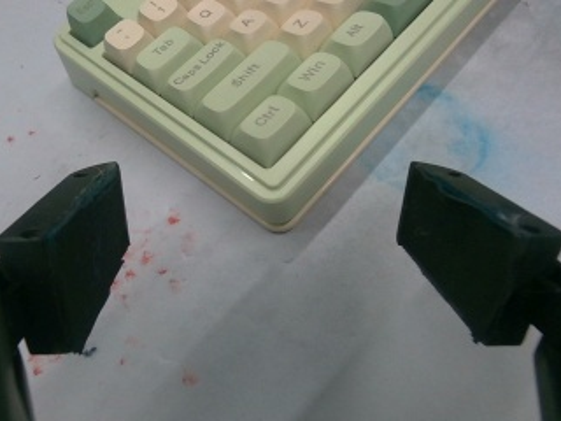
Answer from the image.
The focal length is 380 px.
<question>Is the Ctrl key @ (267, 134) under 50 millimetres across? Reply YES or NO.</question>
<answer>YES</answer>
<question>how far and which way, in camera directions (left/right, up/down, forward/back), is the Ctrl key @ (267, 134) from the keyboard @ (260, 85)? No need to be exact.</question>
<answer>2 millimetres right, then 19 millimetres down, then 11 millimetres back</answer>
